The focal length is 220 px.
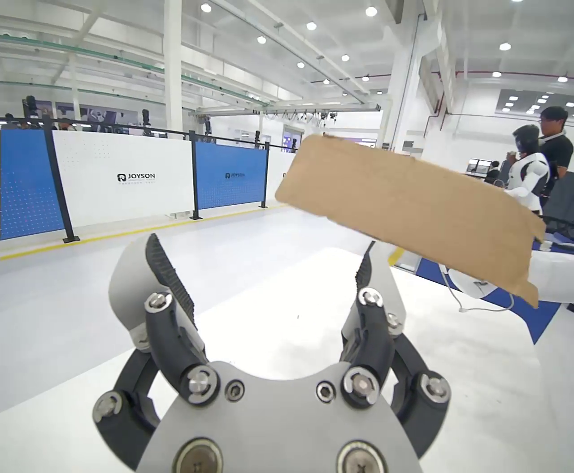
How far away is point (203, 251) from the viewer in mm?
2198

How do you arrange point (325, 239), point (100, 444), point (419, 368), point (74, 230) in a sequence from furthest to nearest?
point (325, 239) → point (74, 230) → point (100, 444) → point (419, 368)

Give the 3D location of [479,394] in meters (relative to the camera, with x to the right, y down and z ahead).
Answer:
(0.328, 0.250, 0.320)

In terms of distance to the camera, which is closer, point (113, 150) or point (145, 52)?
point (113, 150)

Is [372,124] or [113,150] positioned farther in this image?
[372,124]

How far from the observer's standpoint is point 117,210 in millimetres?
2252

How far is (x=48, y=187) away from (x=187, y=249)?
1.32m

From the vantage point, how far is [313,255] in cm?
74.5

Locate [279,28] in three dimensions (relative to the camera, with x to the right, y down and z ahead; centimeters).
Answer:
(-0.1, -397.4, 376.2)

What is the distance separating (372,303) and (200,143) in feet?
10.67

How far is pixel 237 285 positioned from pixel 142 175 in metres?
1.73

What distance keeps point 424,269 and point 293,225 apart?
7.492 feet

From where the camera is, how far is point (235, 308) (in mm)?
464

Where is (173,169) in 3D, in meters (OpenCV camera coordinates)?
(-1.308, -0.902, 2.616)

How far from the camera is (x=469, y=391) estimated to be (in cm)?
32.4

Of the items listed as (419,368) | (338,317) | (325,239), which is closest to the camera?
(419,368)

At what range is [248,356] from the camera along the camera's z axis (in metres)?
0.36

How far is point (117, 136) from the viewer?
6.807 feet

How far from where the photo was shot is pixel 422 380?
6.9 cm

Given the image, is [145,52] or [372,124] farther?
[372,124]

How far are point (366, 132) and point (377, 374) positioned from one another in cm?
720.4

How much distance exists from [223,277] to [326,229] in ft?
6.68

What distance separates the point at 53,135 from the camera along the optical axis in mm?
1696
